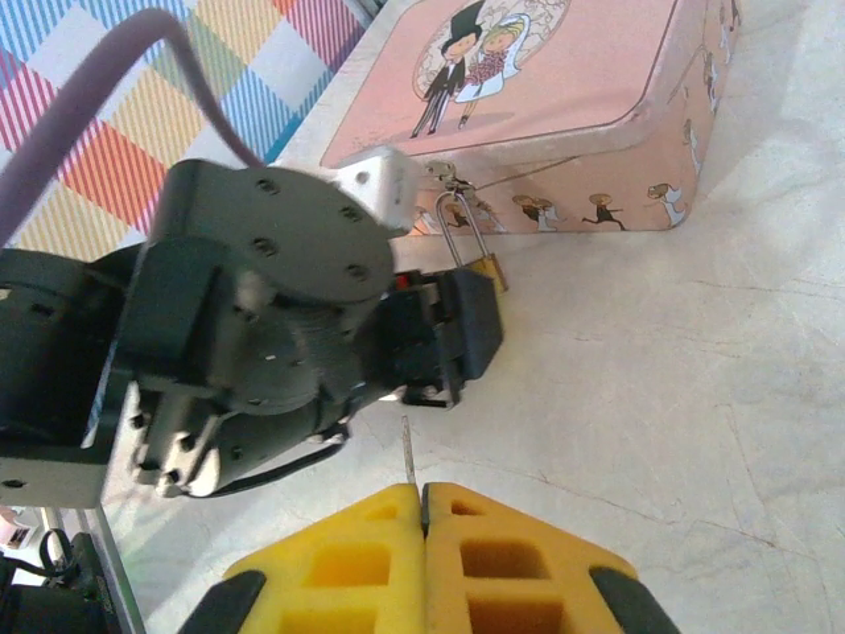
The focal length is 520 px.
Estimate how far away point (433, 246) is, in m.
0.401
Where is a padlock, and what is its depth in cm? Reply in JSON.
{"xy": [489, 260], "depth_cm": 33.3}
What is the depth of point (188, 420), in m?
0.180
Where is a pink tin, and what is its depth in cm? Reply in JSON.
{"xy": [573, 108], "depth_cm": 25.4}
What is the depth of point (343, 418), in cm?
22.9
